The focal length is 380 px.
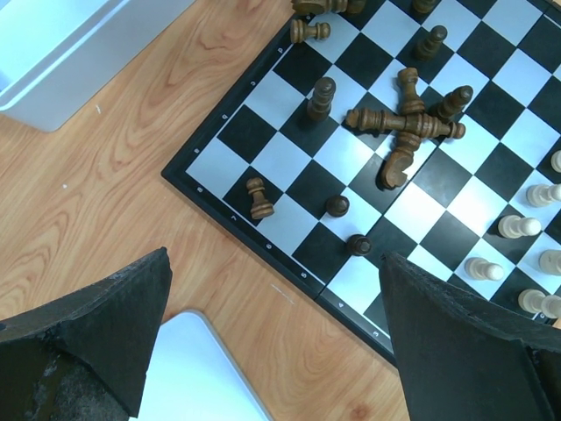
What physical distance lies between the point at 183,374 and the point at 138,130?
186mm

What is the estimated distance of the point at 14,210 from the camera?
28.6cm

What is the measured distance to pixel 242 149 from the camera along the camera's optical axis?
27.2cm

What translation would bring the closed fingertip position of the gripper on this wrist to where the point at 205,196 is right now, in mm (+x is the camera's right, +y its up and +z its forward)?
(-51, 29, 121)

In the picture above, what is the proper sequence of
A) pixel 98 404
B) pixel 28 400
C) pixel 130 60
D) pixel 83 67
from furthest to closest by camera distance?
pixel 130 60, pixel 83 67, pixel 98 404, pixel 28 400

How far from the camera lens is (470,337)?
0.082 meters

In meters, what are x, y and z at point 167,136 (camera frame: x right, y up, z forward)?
(-0.086, 0.056, 0.289)

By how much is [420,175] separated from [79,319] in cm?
24.2

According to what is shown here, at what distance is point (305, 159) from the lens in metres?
0.271

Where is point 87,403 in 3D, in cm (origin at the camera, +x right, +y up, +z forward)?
(-4.3, -4.2, 8.2)

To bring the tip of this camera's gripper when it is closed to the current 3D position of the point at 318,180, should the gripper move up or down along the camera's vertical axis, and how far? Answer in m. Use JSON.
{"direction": "up", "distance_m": 0.040}

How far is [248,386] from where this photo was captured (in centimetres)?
27.3

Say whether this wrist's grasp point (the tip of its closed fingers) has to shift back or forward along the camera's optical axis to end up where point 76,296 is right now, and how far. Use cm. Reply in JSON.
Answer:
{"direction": "back", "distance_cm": 5.4}

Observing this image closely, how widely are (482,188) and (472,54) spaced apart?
0.320ft

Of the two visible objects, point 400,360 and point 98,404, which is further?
point 400,360

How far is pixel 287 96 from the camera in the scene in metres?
0.274

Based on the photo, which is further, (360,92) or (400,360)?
(360,92)

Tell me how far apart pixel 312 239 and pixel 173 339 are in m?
0.126

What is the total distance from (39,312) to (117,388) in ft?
0.097

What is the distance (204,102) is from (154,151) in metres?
0.053

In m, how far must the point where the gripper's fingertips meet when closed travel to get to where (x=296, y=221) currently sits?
0.121

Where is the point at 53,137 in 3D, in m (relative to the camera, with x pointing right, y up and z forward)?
(-0.175, 0.056, 0.289)

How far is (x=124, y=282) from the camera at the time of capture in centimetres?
10.4

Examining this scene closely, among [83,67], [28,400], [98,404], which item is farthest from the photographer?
[83,67]

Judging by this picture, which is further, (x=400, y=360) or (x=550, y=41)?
(x=550, y=41)

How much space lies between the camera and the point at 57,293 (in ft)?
0.927

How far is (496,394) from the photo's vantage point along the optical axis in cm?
7.2
